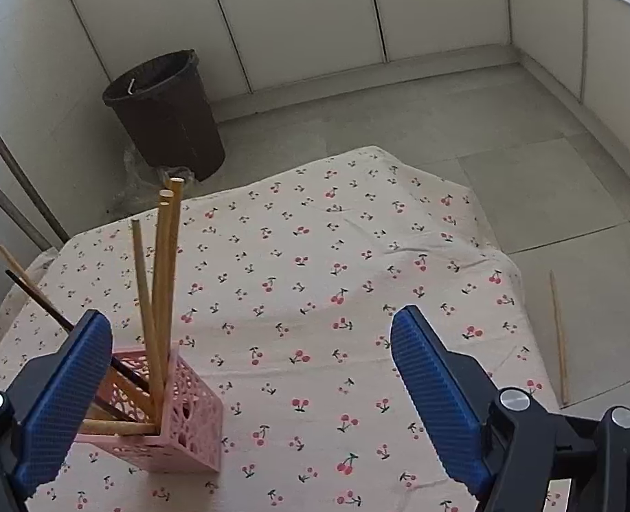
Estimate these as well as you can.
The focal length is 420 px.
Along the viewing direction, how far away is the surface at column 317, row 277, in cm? 41.2 centimeters.
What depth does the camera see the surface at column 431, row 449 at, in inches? 11.3 inches.
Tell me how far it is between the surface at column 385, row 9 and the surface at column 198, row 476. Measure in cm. 110.9 centimeters.
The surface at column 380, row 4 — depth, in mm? 969 millimeters.
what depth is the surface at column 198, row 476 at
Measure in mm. 304 millimeters.
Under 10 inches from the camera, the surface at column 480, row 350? No.
